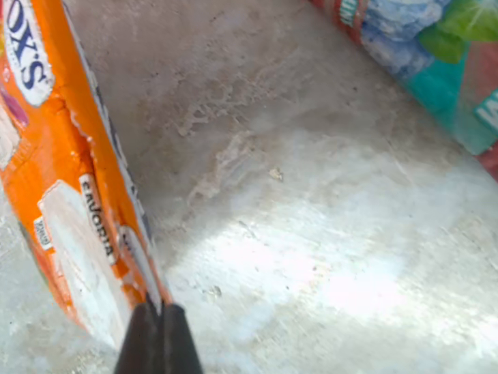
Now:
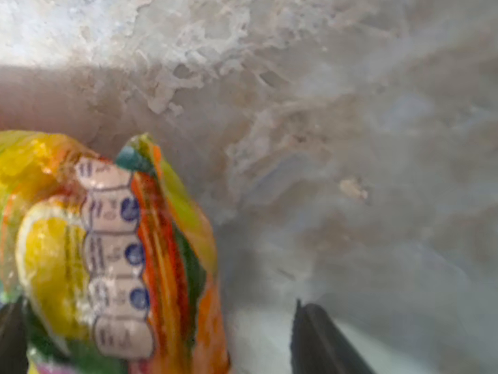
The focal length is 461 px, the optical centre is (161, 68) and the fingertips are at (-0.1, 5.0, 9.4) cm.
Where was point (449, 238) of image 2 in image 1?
[316, 197]
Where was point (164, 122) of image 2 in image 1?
[185, 140]
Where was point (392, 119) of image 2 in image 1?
[292, 140]
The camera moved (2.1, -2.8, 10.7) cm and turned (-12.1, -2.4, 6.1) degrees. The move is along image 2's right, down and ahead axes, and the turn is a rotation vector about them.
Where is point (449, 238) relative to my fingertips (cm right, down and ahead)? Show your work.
Match in image 1: (316, 197)
Lens distortion: small
Without the rotation = (316, 197) rotated by (12.1, 2.4, -6.1) degrees = (340, 80)
Parallax in y = 80 - 238 = -158 px
Pixels from centre = 80 - 68 = 12 px
Depth = (focal length * move down - pixels from centre * move ahead) / parallax = (461 * (-2.8) - 12 * 10.7) / (-158) = (-1290.8 - 128.4) / (-158) = -1419.2 / (-158) = 9.0 cm
Right of the camera ≈ 5.7 cm
Down from the camera ≈ 3.1 cm
From the fingertips = (right, down, depth) - fingertips = (5.7, 3.1, 9.0) - (-0.1, 5.0, 9.4) = (5.8, -1.9, -0.4) cm
Between the fingers? no
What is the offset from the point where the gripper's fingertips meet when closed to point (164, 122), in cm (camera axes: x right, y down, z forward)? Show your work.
Match in image 1: (185, 140)
Lens distortion: small
Without the rotation = (185, 140) rotated by (12.1, 2.4, -6.1) degrees = (206, 38)
Parallax in y = 38 - 122 = -84 px
Pixels from centre = 38 - 68 = -30 px
Depth = (focal length * move down - pixels from centre * move ahead) / parallax = (461 * (-2.8) - (-30) * 10.7) / (-84) = (-1290.8 - (-321)) / (-84) = -969.8 / (-84) = 11.5 cm
Right of the camera = (x - centre x) * depth / focal length = (164 - 161) * 11.5 / 461 = 0.1 cm
Down from the camera = (y - centre y) * depth / focal length = (122 - 68) * 11.5 / 461 = 1.3 cm
From the fingertips = (right, down, depth) - fingertips = (0.1, 1.3, 11.5) - (-0.1, 5.0, 9.4) = (0.2, -3.7, 2.1) cm
Between the fingers? no
